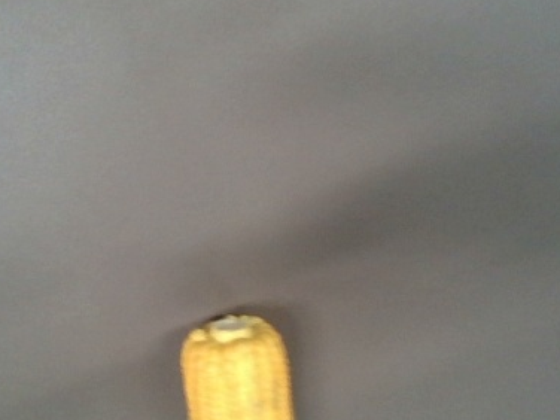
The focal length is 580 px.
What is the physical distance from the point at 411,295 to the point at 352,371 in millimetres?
52

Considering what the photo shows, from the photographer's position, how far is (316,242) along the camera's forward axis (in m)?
0.292

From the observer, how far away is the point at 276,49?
0.875 ft

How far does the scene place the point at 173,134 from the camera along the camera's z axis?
270mm

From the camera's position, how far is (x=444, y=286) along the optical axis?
0.307 m

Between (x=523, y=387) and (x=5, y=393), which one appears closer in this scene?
(x=5, y=393)

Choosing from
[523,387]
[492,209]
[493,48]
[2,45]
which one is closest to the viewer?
[2,45]

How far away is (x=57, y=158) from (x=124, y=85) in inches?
1.86

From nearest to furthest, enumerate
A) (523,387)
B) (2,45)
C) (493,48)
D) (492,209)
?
(2,45), (493,48), (492,209), (523,387)

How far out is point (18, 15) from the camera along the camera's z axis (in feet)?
0.815

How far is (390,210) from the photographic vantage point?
29.3 centimetres

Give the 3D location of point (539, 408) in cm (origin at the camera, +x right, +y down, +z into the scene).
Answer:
(14.6, 11.3, 33.4)

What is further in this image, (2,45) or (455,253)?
(455,253)

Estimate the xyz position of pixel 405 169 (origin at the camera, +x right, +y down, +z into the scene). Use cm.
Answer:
(6.0, -2.0, 28.9)

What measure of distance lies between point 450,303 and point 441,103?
0.104 m

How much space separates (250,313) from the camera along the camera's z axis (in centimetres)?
29.7

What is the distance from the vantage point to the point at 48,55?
25.4cm

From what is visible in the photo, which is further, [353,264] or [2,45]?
[353,264]

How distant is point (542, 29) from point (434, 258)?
0.118 m

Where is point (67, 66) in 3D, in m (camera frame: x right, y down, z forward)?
(-0.097, -0.065, 0.256)

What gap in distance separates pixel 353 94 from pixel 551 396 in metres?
0.206

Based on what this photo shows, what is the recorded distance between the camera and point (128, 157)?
0.270 m

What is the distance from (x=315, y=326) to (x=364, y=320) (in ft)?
0.086
